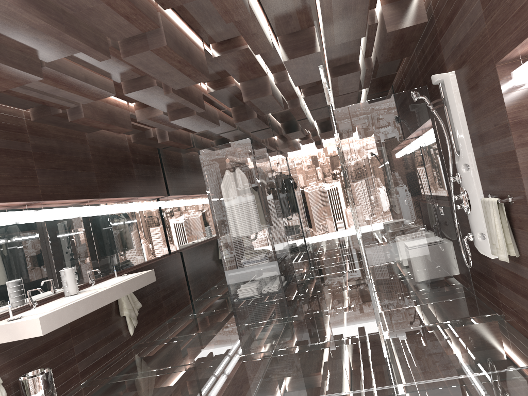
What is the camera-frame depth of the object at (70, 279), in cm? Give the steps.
Edge pixels: (67, 267), (73, 295)
Actual span across the view ≈ 26.5 cm
Span in pixels = sqrt((73 - 67)^2 + (295 - 267)^2) = 29 px
Focal length ≈ 460 px
Distance = focal length * actual span / span in pixels = 460 * 26.5 / 29 = 420.3 cm
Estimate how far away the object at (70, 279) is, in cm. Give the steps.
Edge pixels: (67, 267), (72, 295)
Actual span across the view ≈ 26.3 cm
Span in pixels = sqrt((72 - 67)^2 + (295 - 267)^2) = 28 px
Distance = focal length * actual span / span in pixels = 460 * 26.3 / 28 = 432.1 cm
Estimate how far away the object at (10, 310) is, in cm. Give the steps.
Edge pixels: (9, 303), (11, 319)
Actual span across the view ≈ 12.8 cm
Span in pixels = sqrt((11 - 9)^2 + (319 - 303)^2) = 16 px
Distance = focal length * actual span / span in pixels = 460 * 12.8 / 16 = 368.0 cm
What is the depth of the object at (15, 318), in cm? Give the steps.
Edge pixels: (7, 320), (22, 316)
Actual span across the view ≈ 11.3 cm
Span in pixels = sqrt((22 - 7)^2 + (320 - 316)^2) = 16 px
Distance = focal length * actual span / span in pixels = 460 * 11.3 / 16 = 324.9 cm
